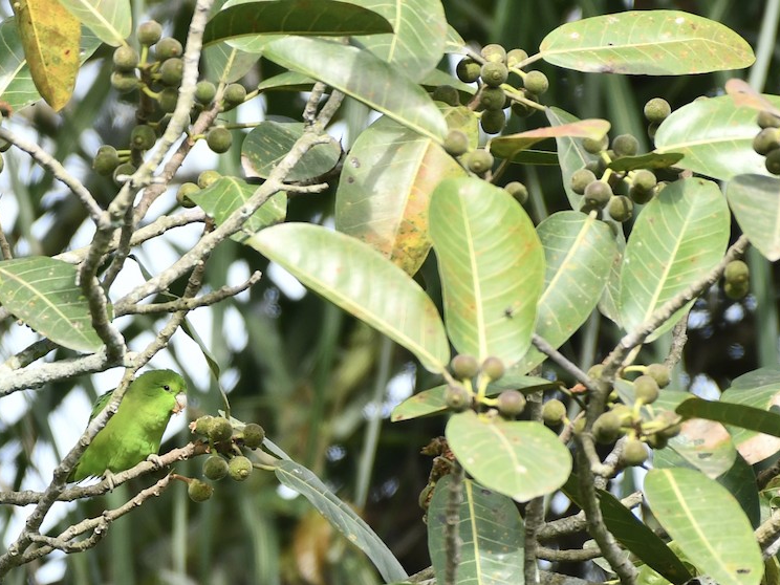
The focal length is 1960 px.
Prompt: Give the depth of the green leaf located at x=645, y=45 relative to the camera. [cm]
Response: 132.9 cm.

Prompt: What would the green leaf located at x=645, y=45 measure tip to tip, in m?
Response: 0.140 m.

